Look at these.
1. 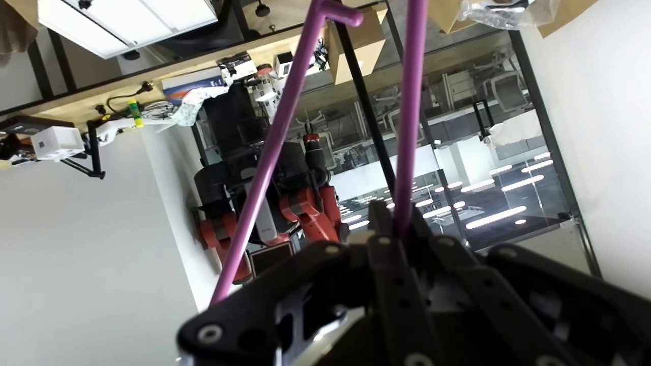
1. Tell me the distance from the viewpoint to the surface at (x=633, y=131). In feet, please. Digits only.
7.6
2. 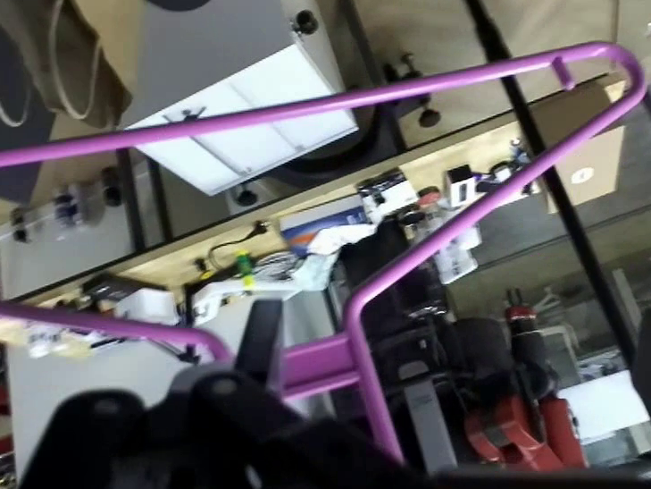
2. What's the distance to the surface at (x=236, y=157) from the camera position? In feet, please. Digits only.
5.7
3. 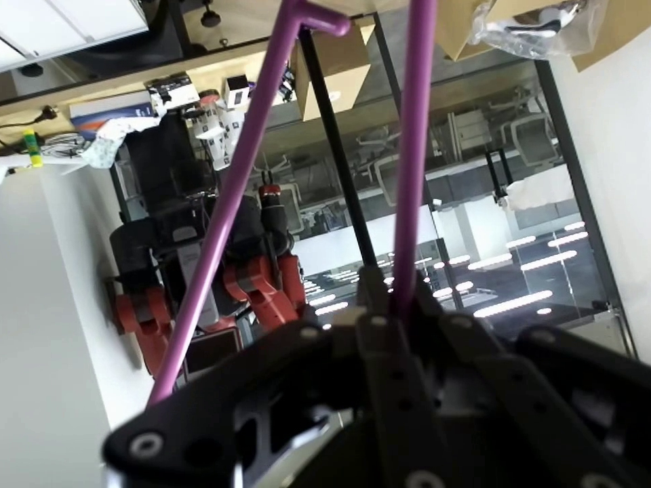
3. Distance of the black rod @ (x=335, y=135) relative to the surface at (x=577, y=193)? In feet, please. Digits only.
9.7
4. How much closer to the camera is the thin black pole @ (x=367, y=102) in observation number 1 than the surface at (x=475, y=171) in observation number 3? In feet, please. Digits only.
12.0
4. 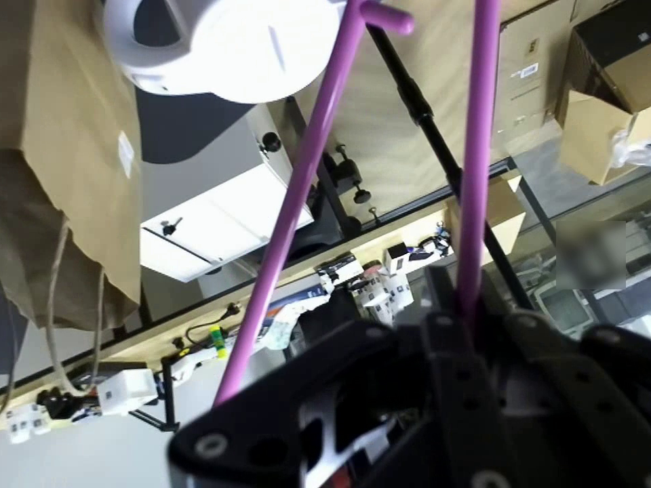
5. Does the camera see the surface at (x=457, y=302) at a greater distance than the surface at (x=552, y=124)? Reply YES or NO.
NO
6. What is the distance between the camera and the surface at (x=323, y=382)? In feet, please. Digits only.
0.3
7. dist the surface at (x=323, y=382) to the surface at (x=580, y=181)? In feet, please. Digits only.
15.3
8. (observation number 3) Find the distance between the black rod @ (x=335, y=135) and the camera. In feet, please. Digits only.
2.4
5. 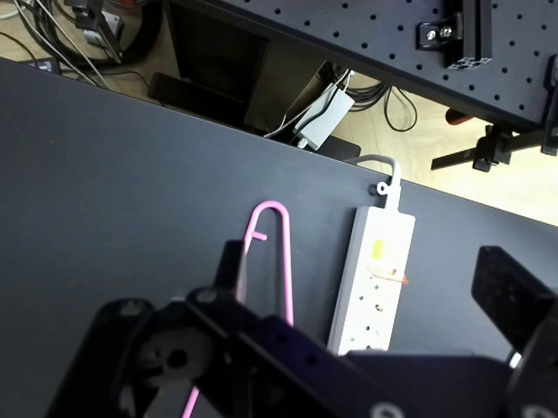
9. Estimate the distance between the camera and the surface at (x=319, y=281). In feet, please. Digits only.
1.5
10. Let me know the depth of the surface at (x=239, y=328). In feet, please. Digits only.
0.3
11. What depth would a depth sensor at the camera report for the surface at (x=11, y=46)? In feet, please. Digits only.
4.3
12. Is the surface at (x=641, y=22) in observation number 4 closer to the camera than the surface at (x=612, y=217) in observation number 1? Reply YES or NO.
YES
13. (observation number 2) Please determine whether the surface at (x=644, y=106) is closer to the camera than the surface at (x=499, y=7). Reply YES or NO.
NO
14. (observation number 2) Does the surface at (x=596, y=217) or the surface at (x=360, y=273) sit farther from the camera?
surface at (x=596, y=217)
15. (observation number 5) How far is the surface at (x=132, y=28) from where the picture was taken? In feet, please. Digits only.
4.2
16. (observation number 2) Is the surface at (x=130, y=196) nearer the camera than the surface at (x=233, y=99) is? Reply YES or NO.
NO
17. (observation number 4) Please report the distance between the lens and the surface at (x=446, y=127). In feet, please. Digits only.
8.3
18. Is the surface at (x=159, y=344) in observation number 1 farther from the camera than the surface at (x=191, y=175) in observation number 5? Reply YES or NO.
YES
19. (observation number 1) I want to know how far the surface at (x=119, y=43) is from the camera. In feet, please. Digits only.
4.5
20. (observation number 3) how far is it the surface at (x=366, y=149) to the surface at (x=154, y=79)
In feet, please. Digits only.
11.5
